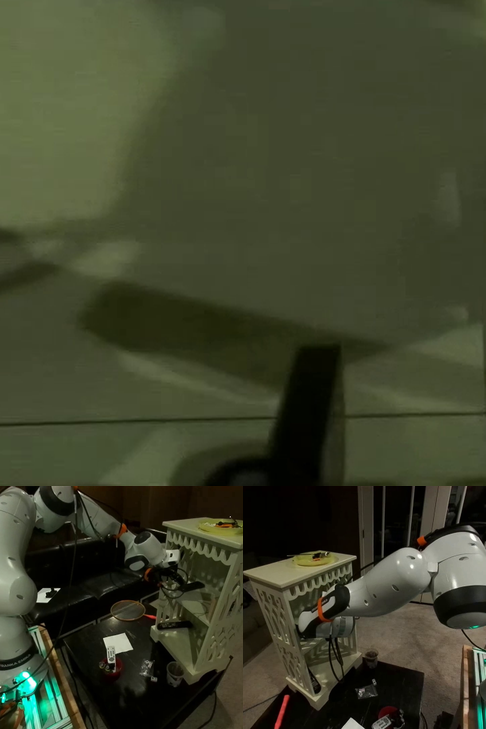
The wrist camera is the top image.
The camera is separated from the surface at (331,448) by 13.8 centimeters.
Relative to the camera, the surface at (243,295) sits at a depth of 26.9 centimeters.
Of the surface at (236,430) and the surface at (226,186), the camera is farther from the surface at (236,430).
Relative to the camera, the surface at (211,85) sits at a depth of 18.9 centimeters.
